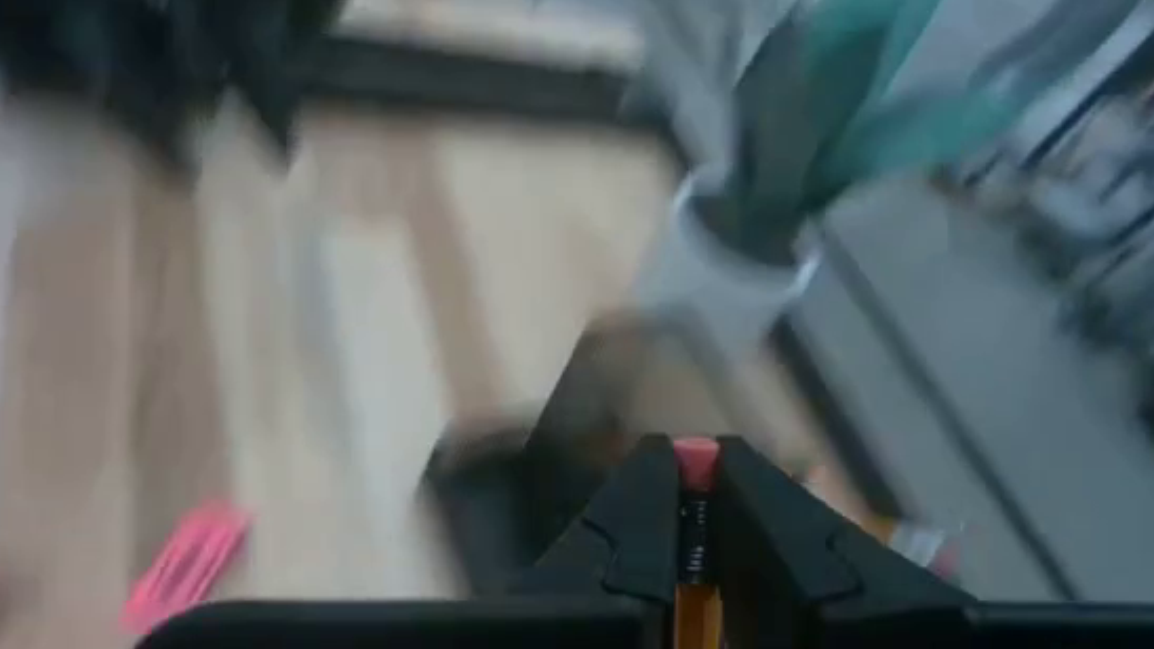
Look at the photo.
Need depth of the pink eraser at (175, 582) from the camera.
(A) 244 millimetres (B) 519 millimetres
(A) 244 millimetres

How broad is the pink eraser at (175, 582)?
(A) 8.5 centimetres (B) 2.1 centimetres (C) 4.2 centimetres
(B) 2.1 centimetres

